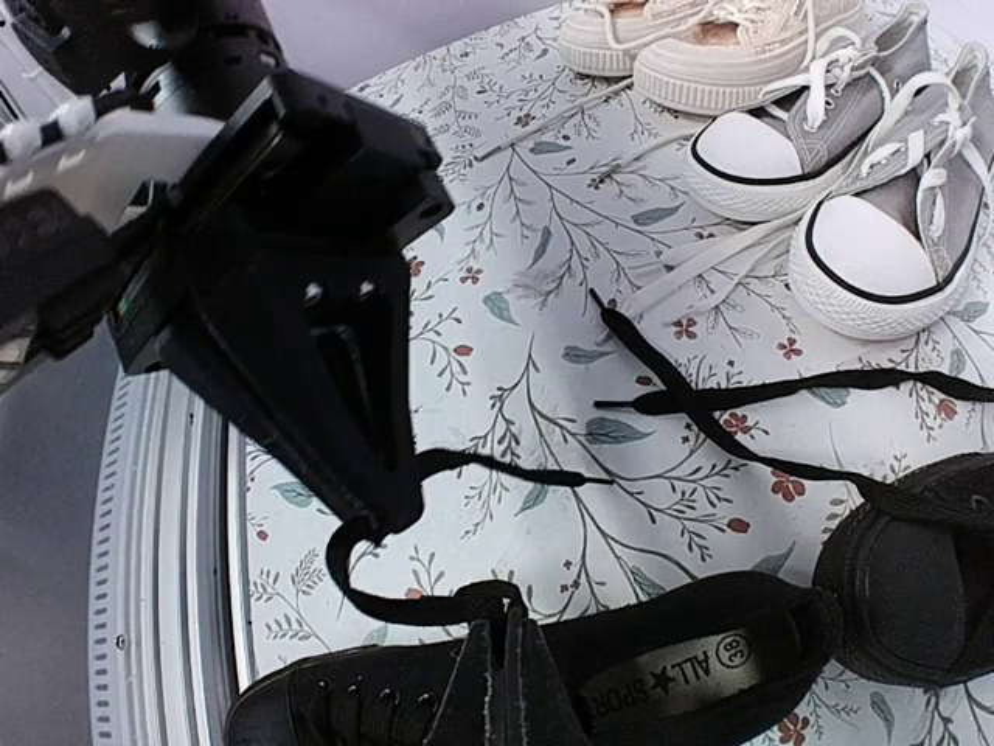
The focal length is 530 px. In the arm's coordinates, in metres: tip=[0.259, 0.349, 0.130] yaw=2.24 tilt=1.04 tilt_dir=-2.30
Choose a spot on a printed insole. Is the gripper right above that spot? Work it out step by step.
Printed insole: at (685, 676)
Going straight down, the gripper lands at: (570, 650)
Error right in the picture: about 0.036 m
Error up in the picture: about -0.013 m
Picture right, in the arm's axes = (cos(yaw), sin(yaw)) = (cos(2.24), sin(2.24)) = (-0.620, 0.784)
Picture up, in the arm's axes = (-sin(yaw), cos(yaw)) = (-0.784, -0.620)
Move = error right * picture right + error up * picture up = 0.036 * (-0.620, 0.784) + (-0.013) * (-0.784, -0.620) = (-0.012, 0.036) m
Target = tip + move = (0.259, 0.349) + (-0.012, 0.036) = (0.247, 0.385) m
Length of the move = sqrt((-0.012)^2 + 0.036^2) = 0.038 m
Lined up (within 0.02 m)? 0.038 >= 0.02, so no
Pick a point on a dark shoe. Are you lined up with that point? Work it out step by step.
Dark shoe: at (716, 659)
Going straight down, the gripper lands at: (570, 650)
Error right in the picture: about 0.048 m
Error up in the picture: about -0.009 m
Picture right, in the arm's axes = (cos(yaw), sin(yaw)) = (cos(2.24), sin(2.24)) = (-0.620, 0.784)
Picture up, in the arm's axes = (-sin(yaw), cos(yaw)) = (-0.784, -0.620)
Move = error right * picture right + error up * picture up = 0.048 * (-0.620, 0.784) + (-0.009) * (-0.784, -0.620) = (-0.023, 0.043) m
Target = tip + move = (0.259, 0.349) + (-0.023, 0.043) = (0.236, 0.392) m
Length of the move = sqrt((-0.023)^2 + 0.043^2) = 0.049 m
Lined up (within 0.02 m)? 0.049 >= 0.02, so no
